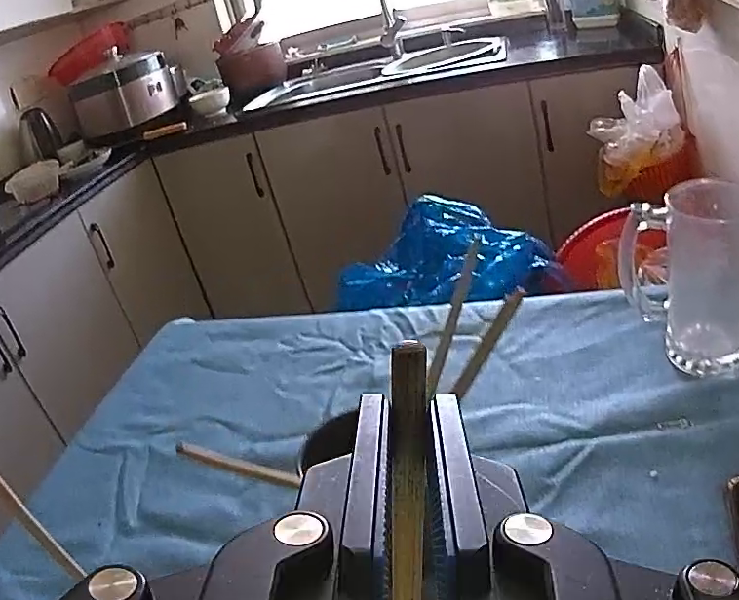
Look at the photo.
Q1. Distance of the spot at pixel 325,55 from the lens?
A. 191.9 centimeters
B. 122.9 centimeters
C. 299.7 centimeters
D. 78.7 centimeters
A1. A.

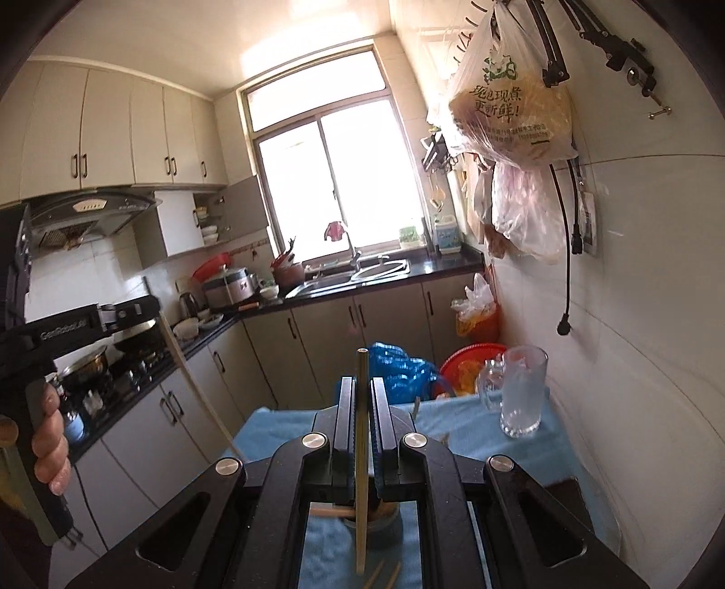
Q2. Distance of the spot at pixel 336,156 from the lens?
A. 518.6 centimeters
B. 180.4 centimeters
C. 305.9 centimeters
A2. B.

